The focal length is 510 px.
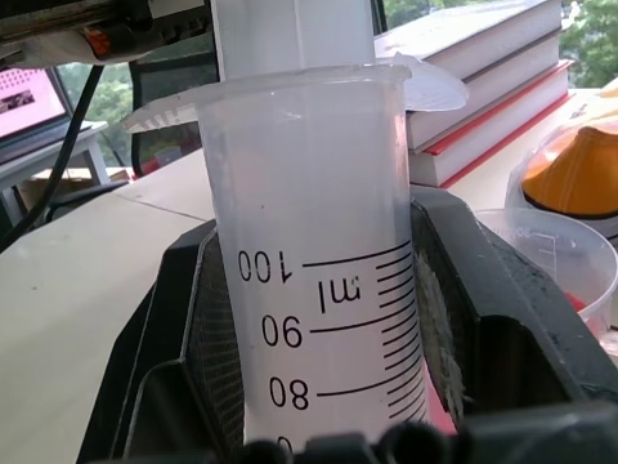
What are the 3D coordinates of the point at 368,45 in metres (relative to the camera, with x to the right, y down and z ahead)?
(0.010, -0.030, 0.083)

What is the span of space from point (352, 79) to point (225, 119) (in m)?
0.020

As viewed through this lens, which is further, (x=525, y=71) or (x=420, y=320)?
(x=525, y=71)

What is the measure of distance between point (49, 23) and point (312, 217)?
0.081 metres

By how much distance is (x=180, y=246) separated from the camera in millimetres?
87

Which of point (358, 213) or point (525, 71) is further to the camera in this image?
point (525, 71)

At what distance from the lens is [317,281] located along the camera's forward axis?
7.9 cm

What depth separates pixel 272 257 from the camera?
7.9 centimetres

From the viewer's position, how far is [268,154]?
0.076 m

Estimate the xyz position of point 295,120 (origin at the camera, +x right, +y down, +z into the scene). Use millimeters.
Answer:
(-2, -16, 75)

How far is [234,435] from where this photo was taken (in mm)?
76

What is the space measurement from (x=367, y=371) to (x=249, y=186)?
0.035 metres

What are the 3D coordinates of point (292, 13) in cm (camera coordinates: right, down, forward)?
(-0.3, -3.5, 7.9)

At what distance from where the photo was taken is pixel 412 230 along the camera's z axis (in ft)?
0.293

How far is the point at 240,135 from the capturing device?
7.7 centimetres

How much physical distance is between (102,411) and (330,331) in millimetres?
36

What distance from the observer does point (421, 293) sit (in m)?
0.088

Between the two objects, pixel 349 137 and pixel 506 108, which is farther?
pixel 506 108

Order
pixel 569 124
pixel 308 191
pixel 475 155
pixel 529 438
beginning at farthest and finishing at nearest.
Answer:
pixel 475 155 > pixel 569 124 > pixel 308 191 > pixel 529 438

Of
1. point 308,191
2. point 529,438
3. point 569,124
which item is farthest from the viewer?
point 569,124

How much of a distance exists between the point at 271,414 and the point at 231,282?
0.075ft

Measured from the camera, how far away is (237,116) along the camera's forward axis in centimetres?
7.6

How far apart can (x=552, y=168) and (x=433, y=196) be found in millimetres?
273
